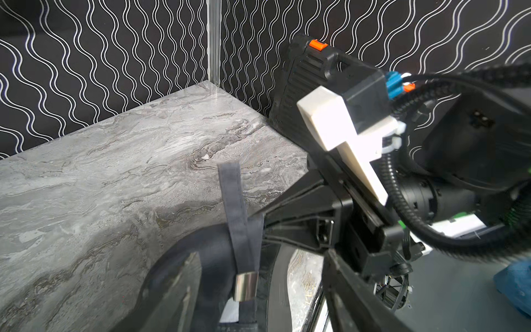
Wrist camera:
Lining up with the shiny metal buckle at (245, 288) — what's the left/right and up/down move for the gripper in metres? Use signs: + is right and down.
(-0.01, 0.06)
